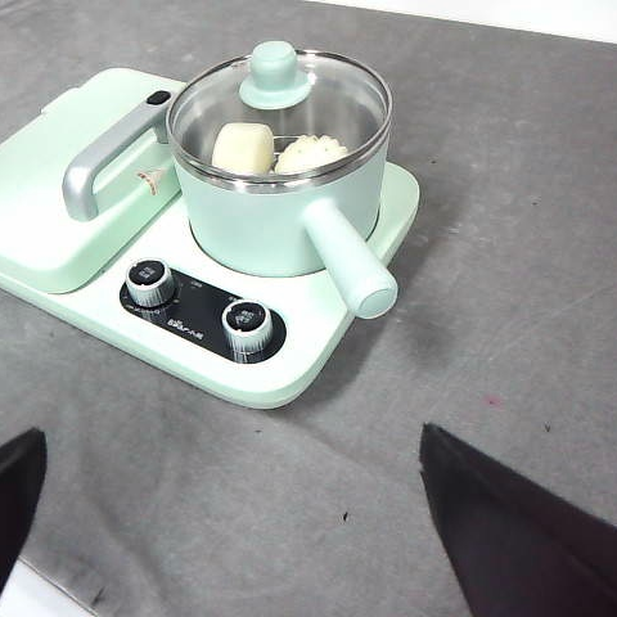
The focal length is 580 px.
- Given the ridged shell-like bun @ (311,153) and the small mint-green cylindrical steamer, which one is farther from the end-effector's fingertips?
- The ridged shell-like bun
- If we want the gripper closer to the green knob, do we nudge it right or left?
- Right
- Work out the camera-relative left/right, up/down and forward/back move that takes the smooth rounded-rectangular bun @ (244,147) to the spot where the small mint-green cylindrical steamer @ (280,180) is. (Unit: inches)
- 0.8 inches right / 1.6 inches down / 2.7 inches back
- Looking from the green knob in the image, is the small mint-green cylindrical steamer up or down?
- Down
